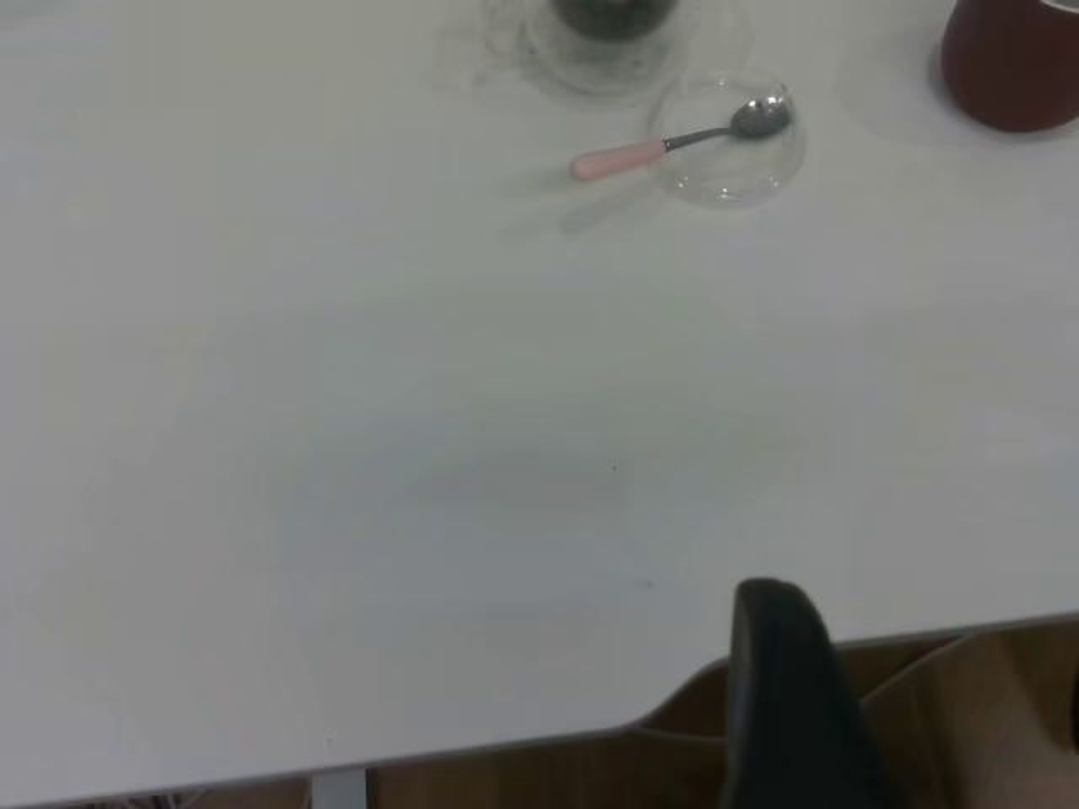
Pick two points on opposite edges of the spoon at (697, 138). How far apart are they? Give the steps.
True size ~ 12.4 cm
Opposite edges: (576, 177), (789, 109)
Apparent size = sqrt((789 - 576)**2 + (177 - 109)**2) = 224 px
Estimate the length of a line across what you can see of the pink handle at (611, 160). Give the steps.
True size ~ 5.4 cm
Opposite edges: (570, 171), (665, 147)
Apparent size = sqrt((665 - 570)**2 + (171 - 147)**2) = 98 px
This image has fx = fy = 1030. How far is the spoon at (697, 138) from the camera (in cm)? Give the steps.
Distance = focal length * true size / apparent size = 1030 * 12.4 / 224 = 57.0 cm
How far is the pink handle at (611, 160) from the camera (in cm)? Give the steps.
Distance = focal length * true size / apparent size = 1030 * 5.4 / 98 = 56.8 cm
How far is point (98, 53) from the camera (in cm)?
61.4
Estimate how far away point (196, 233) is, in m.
0.559
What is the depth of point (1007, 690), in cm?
121.4
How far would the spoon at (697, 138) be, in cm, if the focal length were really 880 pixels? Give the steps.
Distance = focal length * true size / apparent size = 880 * 12.4 / 224 = 48.7 cm
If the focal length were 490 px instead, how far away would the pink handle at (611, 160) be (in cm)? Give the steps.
Distance = focal length * true size / apparent size = 490 * 5.4 / 98 = 27.0 cm
